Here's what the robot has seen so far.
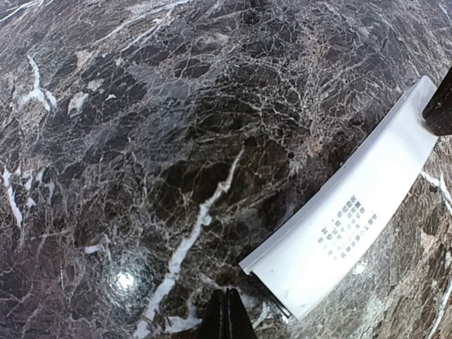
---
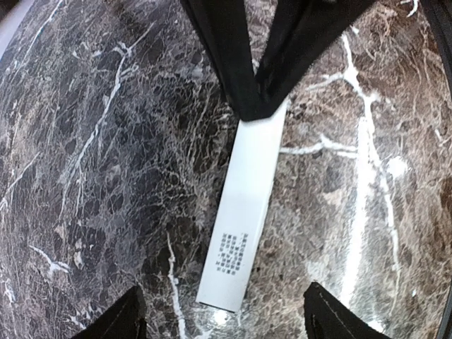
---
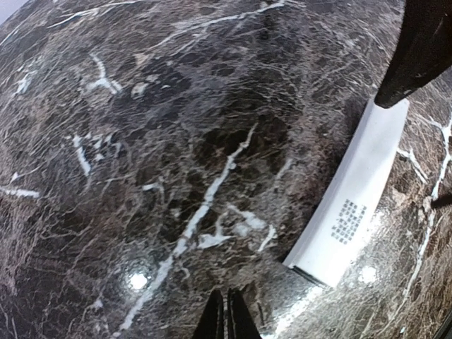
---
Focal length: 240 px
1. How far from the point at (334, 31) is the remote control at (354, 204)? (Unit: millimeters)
179
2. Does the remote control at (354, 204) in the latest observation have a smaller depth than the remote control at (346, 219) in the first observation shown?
No.
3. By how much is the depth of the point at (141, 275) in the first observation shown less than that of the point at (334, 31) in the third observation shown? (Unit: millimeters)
97
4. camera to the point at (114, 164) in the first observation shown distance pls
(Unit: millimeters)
113
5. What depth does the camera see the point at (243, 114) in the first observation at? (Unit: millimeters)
119
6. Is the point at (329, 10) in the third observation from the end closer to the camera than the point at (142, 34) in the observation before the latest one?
Yes.
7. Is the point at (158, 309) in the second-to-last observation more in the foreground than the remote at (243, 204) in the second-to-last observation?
No.
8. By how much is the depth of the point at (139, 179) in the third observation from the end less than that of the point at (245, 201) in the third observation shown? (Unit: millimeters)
45
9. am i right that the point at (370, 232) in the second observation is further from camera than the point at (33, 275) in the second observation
No.
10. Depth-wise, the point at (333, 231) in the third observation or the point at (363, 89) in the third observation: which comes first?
point at (333, 231) in the third observation
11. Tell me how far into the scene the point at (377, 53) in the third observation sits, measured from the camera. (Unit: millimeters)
189
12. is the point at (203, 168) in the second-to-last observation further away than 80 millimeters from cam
Yes.
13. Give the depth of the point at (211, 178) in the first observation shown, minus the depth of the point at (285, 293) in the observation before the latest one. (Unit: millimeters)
-40
